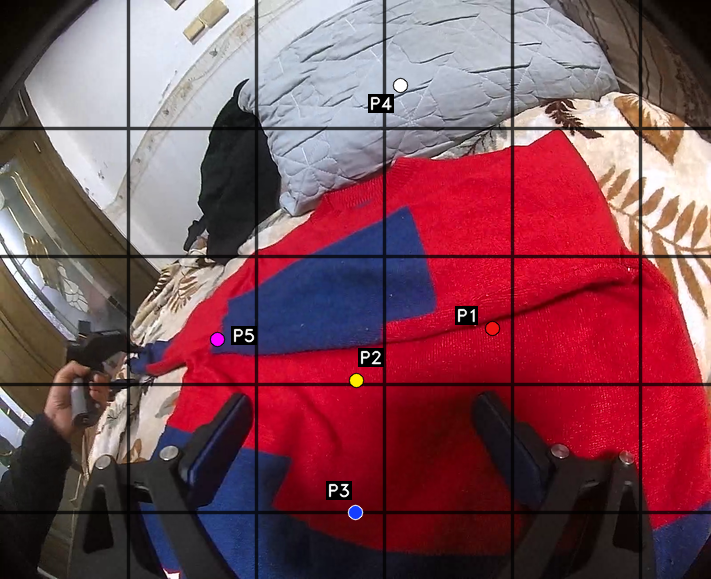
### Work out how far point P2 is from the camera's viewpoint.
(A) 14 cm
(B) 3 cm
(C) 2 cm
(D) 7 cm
A

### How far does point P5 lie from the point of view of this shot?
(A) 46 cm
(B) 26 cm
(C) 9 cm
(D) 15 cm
B

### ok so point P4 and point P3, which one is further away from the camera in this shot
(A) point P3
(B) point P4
B

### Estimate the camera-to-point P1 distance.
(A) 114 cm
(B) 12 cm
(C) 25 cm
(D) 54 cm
B

